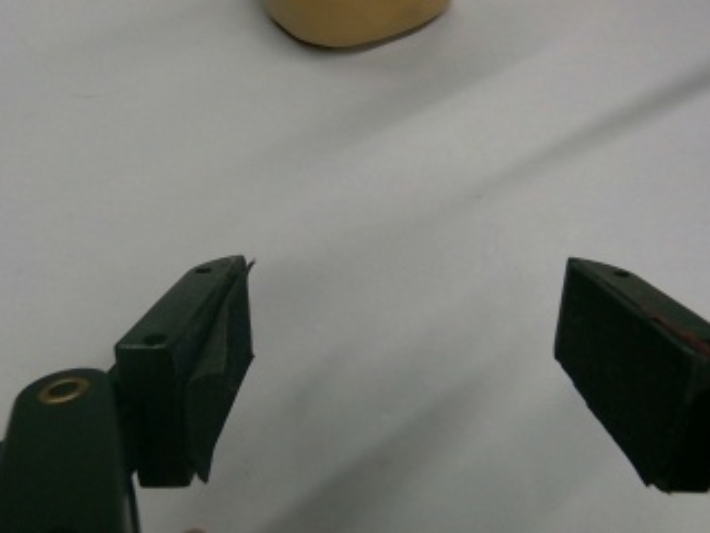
The camera's distance to point <635, 491> is greater than its distance to point <688, 409> by 51 mm.
The camera's distance to point <276, 507> is greater than its distance to point <622, 416> by 29 mm.
Between point <198, 356> and point <453, 187>, the more distant from the lens is point <453, 187>.
Point <506, 265> sits 145 mm from the camera.
The real-world distance between point <276, 507> and point <198, 356> is approximately 55 mm.
